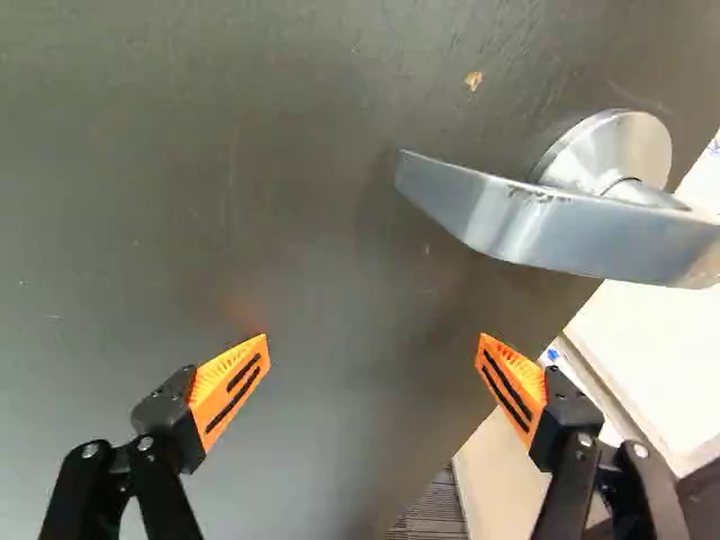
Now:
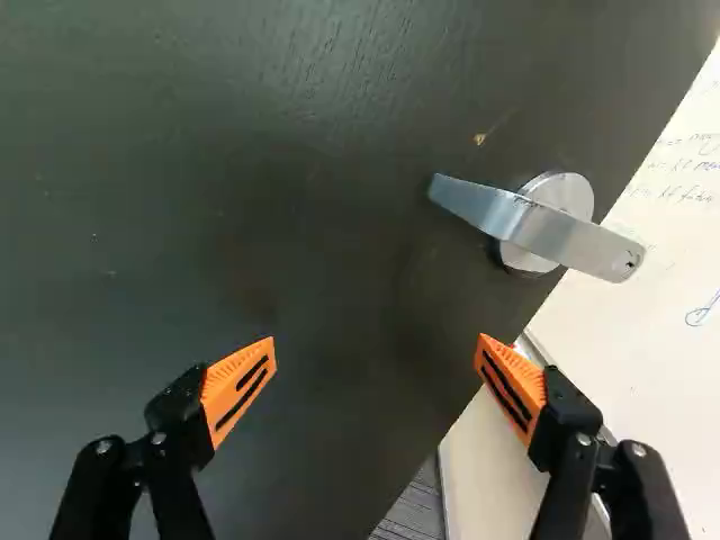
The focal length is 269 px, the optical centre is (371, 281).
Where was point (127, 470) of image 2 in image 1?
on the gripper
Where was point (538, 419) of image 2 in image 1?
on the gripper
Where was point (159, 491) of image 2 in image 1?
on the gripper
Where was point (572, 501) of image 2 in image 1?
on the gripper
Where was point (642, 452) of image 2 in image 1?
on the gripper
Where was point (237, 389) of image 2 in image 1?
on the gripper
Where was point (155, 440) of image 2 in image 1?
on the gripper
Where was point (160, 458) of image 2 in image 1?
on the gripper
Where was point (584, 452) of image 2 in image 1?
on the gripper
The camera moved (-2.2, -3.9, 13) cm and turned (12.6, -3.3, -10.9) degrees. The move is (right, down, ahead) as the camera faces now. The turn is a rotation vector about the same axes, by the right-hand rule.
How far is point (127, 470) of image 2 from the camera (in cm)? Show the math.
In image 1: it moves with the camera, so can't triangulate
Depth ≈ 9.8 cm
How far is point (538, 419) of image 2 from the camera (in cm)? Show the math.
In image 1: it moves with the camera, so can't triangulate
Depth ≈ 11.7 cm
